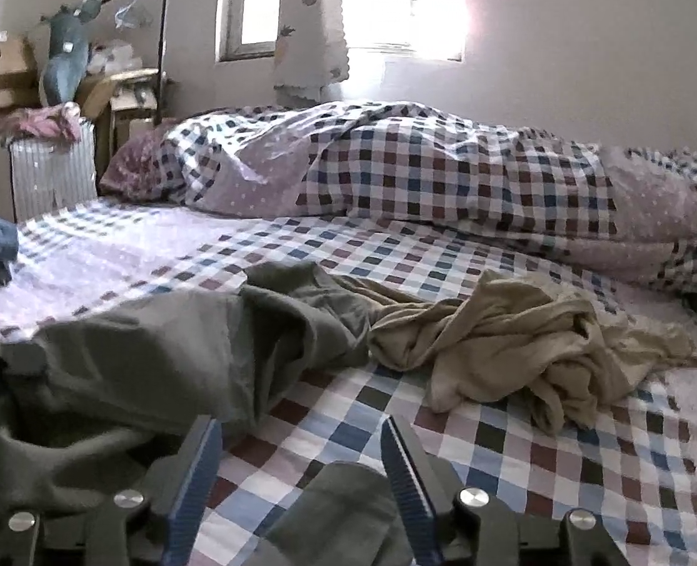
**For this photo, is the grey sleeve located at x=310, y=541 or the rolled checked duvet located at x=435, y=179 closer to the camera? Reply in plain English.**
Out of the grey sleeve located at x=310, y=541 and the rolled checked duvet located at x=435, y=179, closest to the camera is the grey sleeve.

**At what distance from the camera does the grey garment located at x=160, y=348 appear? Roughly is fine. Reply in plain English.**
From the look of it, the grey garment located at x=160, y=348 is 18cm from the camera.

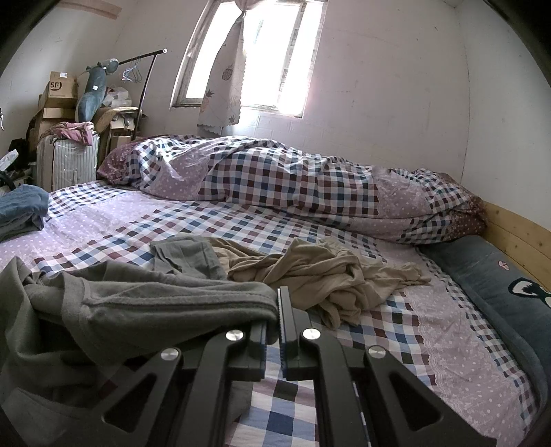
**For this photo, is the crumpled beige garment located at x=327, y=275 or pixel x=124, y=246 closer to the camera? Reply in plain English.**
Out of the crumpled beige garment located at x=327, y=275 and pixel x=124, y=246, closest to the camera is the crumpled beige garment located at x=327, y=275.

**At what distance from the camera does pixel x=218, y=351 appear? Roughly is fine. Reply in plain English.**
From the look of it, pixel x=218, y=351 is 7cm from the camera.

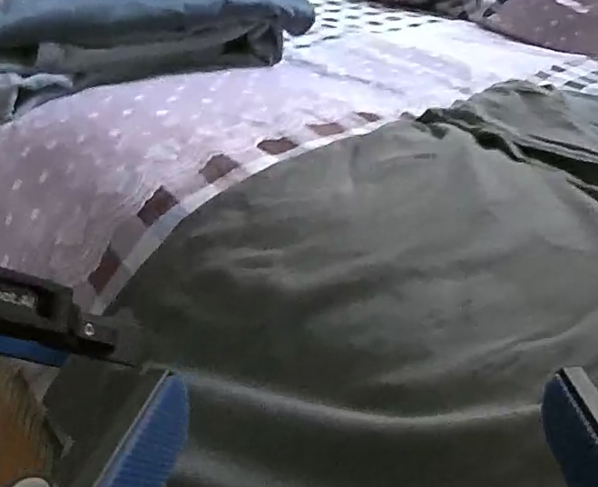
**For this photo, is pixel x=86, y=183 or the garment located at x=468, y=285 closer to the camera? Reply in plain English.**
Out of pixel x=86, y=183 and the garment located at x=468, y=285, closest to the camera is the garment located at x=468, y=285.

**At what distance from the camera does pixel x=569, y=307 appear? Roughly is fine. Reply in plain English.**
From the look of it, pixel x=569, y=307 is 23cm from the camera.

